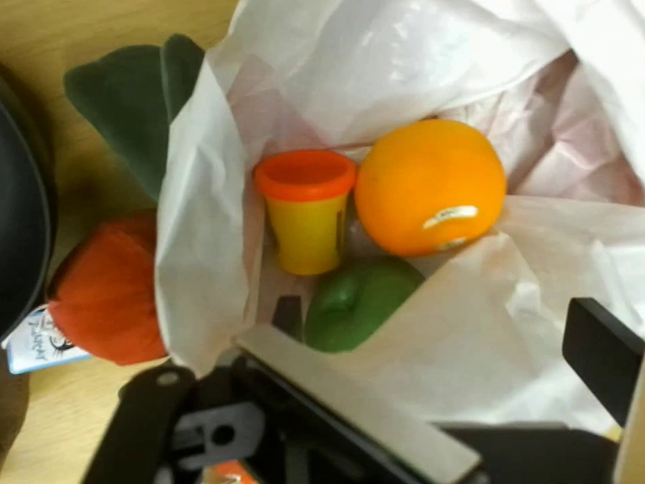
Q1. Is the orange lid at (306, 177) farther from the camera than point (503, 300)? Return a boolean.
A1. true

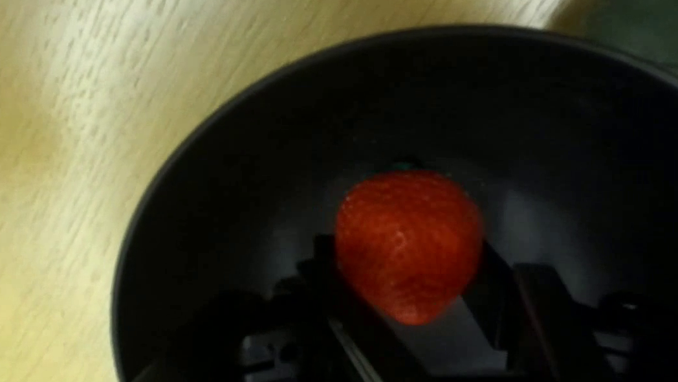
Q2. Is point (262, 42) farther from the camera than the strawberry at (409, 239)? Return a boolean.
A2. true

